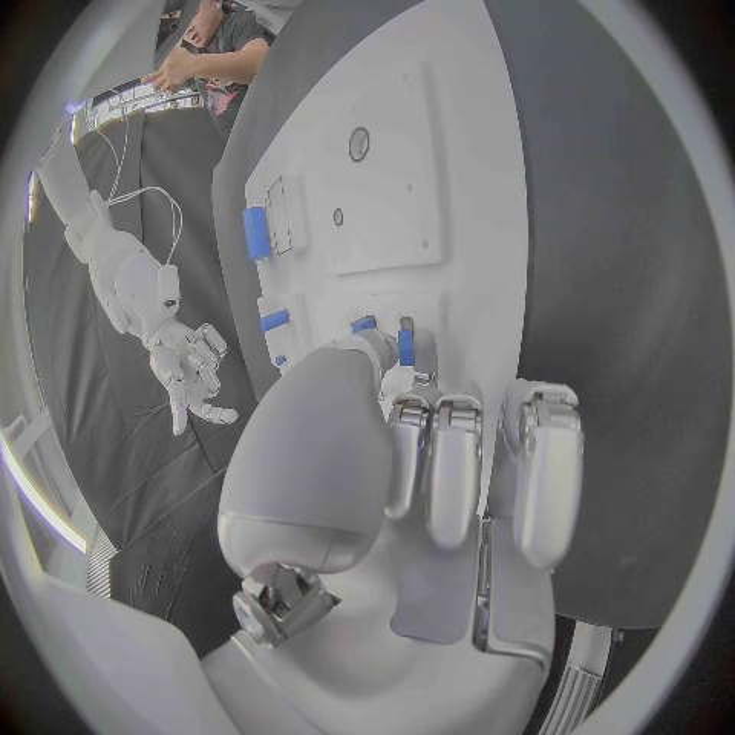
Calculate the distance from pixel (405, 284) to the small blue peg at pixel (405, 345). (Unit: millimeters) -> approximately 42 mm
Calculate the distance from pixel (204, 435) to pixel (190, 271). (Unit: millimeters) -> approximately 725 mm
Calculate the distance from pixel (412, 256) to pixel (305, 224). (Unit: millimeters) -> approximately 137 mm
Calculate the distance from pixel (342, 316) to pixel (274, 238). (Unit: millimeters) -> approximately 149 mm
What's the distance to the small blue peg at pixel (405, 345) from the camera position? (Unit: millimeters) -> approximately 137 mm
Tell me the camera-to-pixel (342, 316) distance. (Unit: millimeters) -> approximately 199 mm
